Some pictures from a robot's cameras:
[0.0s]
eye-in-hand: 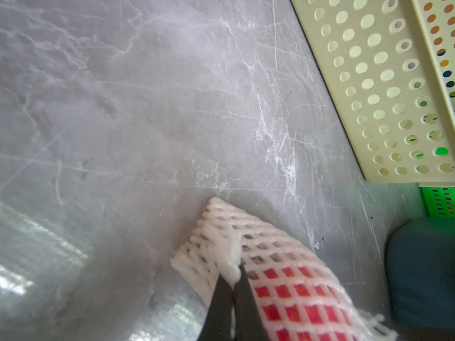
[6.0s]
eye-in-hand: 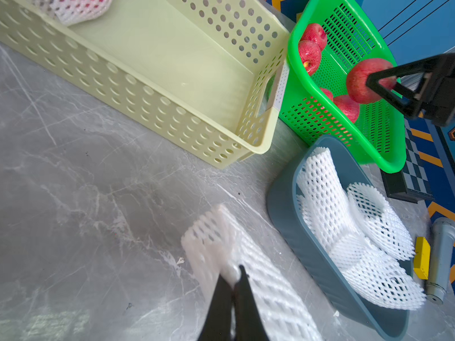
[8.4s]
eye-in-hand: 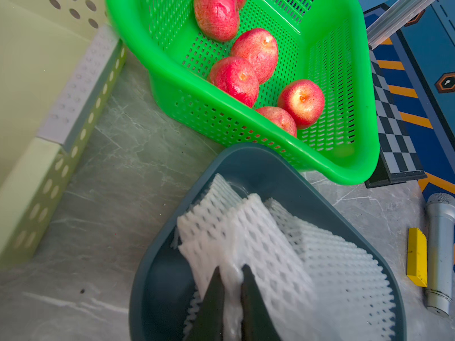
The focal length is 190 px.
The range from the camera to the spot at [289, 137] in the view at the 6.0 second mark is thirteen inches.
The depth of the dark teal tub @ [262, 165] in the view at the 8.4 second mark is seven inches.
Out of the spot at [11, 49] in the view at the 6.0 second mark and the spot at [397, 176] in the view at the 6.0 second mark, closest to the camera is the spot at [11, 49] in the view at the 6.0 second mark.
